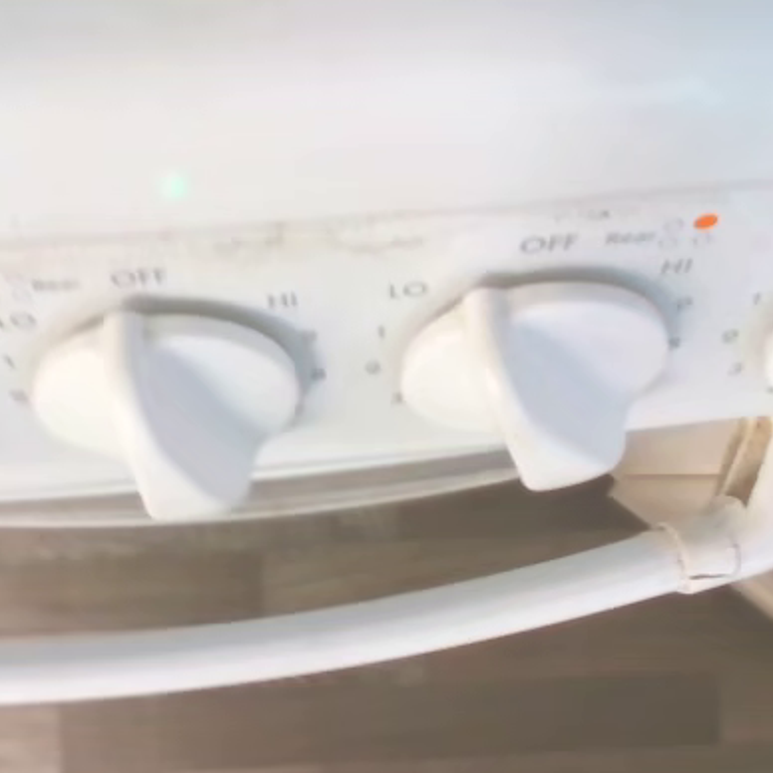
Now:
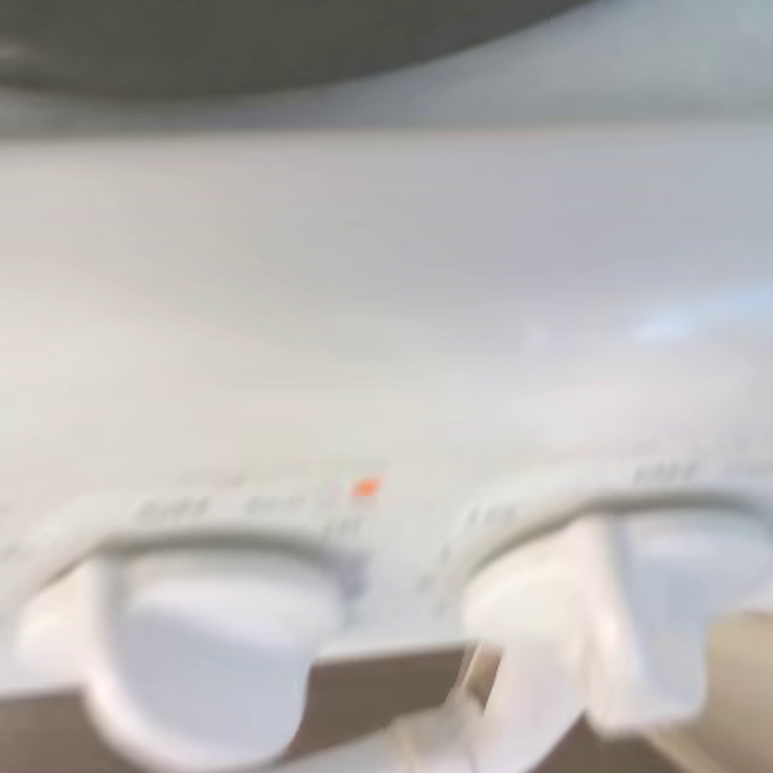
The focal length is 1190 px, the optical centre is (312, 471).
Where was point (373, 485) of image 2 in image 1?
[711, 219]
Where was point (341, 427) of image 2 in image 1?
[703, 153]
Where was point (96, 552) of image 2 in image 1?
[479, 285]
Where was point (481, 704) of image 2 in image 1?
[742, 500]
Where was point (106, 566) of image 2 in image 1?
[491, 293]
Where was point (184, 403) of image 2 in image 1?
[585, 129]
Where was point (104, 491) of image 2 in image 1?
[502, 221]
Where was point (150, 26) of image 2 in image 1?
out of view
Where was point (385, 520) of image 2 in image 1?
[715, 260]
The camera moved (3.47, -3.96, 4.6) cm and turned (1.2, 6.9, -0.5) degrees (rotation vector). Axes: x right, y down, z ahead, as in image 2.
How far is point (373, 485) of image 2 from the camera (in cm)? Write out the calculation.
In image 1: (711, 219)
Lens distortion: small
Corrected for the turn = (711, 219) rotated by (-1.2, -6.9, 0.5) degrees = (558, 255)
Shift in y = 255 - 485 = -230 px
Pixels from centre = 255 - 471 = -216 px
Depth = (focal length × move down - pixels from centre × move ahead) / shift = (1190 × (-3.96) - (-216) × 4.6) / (-230) = (-4712.4 - (-993.6)) / (-230) = -3718.8 / (-230) = 16.2 cm
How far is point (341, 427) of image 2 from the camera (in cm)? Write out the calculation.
In image 1: (703, 153)
Lens distortion: small
Corrected for the turn = (703, 153) rotated by (-1.2, -6.9, 0.5) degrees = (550, 192)
Shift in y = 192 - 427 = -235 px
Pixels from centre = 192 - 471 = -279 px
Depth = (focal length × move down - pixels from centre × move ahead) / shift = (1190 × (-3.96) - (-279) × 4.6) / (-235) = (-4712.4 - (-1283.4)) / (-235) = -3429 / (-235) = 14.6 cm
